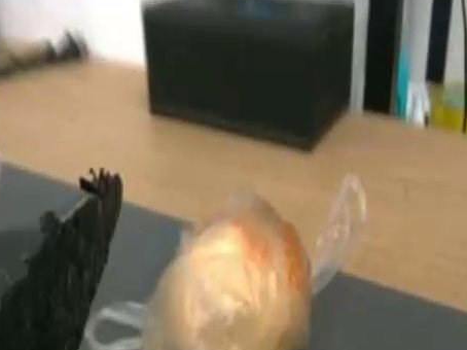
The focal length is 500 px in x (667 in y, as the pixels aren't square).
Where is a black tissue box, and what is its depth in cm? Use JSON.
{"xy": [251, 62], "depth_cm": 49.1}
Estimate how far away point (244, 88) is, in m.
0.503
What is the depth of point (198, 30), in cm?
50.5
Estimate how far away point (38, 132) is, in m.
0.524
